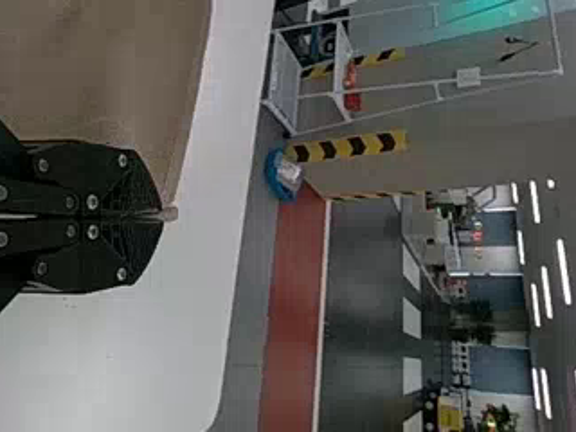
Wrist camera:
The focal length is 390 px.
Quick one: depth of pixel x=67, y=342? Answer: roughly 0.35 m
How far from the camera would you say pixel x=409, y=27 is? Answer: roughly 2.54 m
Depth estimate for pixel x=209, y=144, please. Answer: roughly 0.56 m
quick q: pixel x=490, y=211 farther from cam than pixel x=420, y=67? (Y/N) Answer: Y
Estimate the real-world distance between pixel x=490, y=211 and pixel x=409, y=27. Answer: roughly 12.71 m
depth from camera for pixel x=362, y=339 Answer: roughly 4.12 m
